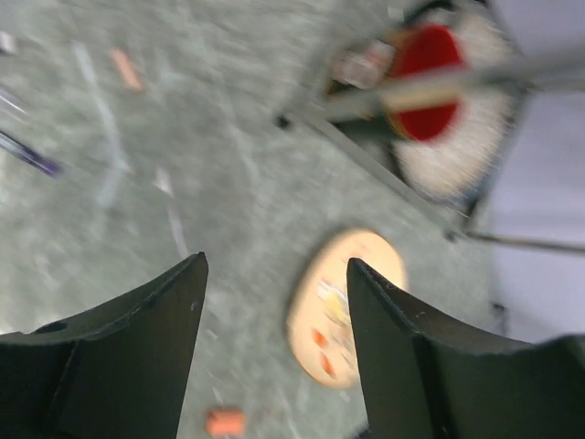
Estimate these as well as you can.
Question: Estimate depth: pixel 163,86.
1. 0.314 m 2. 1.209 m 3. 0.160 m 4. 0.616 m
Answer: 1. 0.314 m

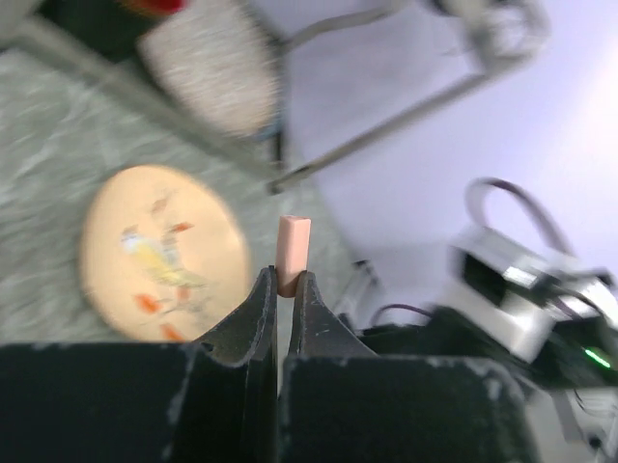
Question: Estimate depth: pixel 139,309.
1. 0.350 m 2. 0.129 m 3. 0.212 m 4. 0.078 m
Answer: 1. 0.350 m

